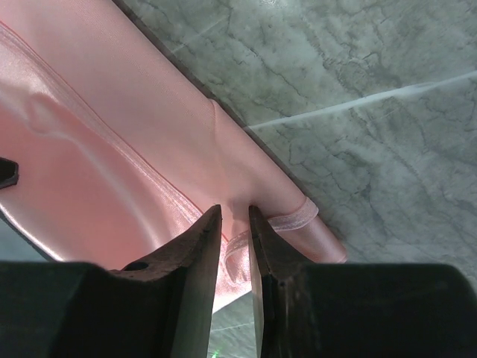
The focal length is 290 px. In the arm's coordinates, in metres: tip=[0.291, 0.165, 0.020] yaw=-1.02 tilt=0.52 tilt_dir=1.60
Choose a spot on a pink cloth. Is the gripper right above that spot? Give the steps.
Pink cloth: pixel (124, 153)
Spot straight below the gripper: (235, 211)
Error right in the image ≈ -0.070 m
Error up in the image ≈ 0.017 m
Image right, in the arm's axes = (cos(yaw), sin(yaw)) = (cos(-1.02), sin(-1.02)) = (0.523, -0.852)
Image up, in the arm's axes = (-sin(yaw), cos(yaw)) = (0.852, 0.523)
Move = error right × image right + error up × image up = -0.070 × (0.523, -0.852) + 0.017 × (0.852, 0.523) = (-0.022, 0.069) m
New position = tip + move = (0.291, 0.165) + (-0.022, 0.069) = (0.269, 0.234) m
Distance to move = √((-0.022)² + 0.069²) = 0.072 m
Lined up (within 0.02 m)? 0.072 ≥ 0.02, so no
